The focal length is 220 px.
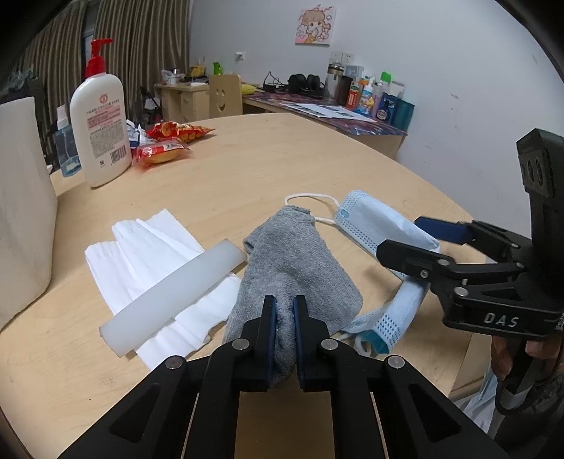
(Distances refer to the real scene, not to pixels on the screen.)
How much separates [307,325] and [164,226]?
5.42 inches

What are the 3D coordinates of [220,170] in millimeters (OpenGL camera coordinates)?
(-76, 91, -242)

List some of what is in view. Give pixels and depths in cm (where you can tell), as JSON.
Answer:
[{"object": "white translucent bar", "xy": [173, 296], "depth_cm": 11.2}, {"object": "round wooden table", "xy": [282, 155], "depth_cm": 29.3}, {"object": "folded light-blue face mask", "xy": [381, 226], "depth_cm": 15.6}, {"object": "lotion pump bottle", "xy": [100, 119]}, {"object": "grey sock", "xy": [296, 261], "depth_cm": 12.1}]

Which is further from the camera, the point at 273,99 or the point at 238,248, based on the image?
the point at 273,99

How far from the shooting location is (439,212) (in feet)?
0.866

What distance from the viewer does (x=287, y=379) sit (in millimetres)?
99

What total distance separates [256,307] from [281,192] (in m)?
0.140

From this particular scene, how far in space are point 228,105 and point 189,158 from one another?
0.696m

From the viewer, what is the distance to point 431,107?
0.641 meters

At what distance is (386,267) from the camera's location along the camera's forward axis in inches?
5.02

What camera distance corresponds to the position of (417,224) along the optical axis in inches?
7.12

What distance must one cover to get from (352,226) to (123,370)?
0.644 feet

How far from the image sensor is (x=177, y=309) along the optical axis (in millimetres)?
111

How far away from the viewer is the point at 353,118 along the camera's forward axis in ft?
2.114

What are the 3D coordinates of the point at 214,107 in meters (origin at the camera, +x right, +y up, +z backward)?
(-0.337, 0.676, -0.866)

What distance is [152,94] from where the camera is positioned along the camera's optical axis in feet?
6.807

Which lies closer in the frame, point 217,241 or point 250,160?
point 217,241
